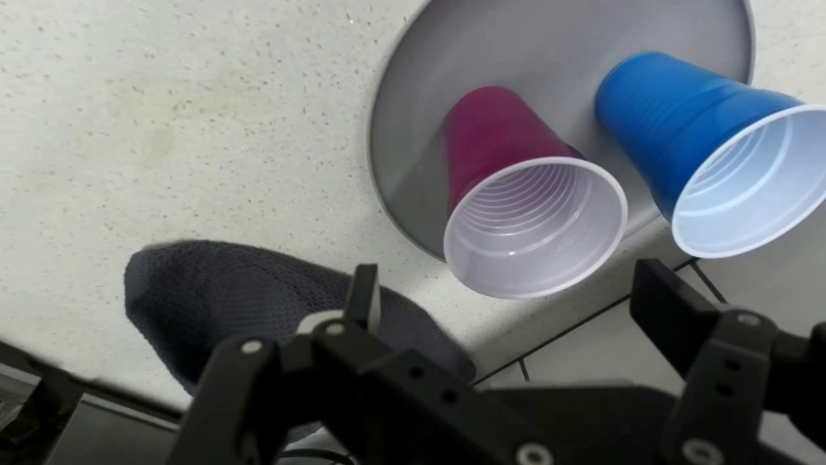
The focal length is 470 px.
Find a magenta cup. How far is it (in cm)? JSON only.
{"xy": [537, 205], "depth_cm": 29.2}
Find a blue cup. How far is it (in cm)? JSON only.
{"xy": [721, 139], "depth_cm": 21.8}
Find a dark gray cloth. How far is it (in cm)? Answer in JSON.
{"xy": [213, 291], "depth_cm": 39.0}
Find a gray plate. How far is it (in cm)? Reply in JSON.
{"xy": [540, 47], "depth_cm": 29.7}
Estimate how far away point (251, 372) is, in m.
0.096
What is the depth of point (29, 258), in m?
0.352
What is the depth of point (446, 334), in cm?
48.4
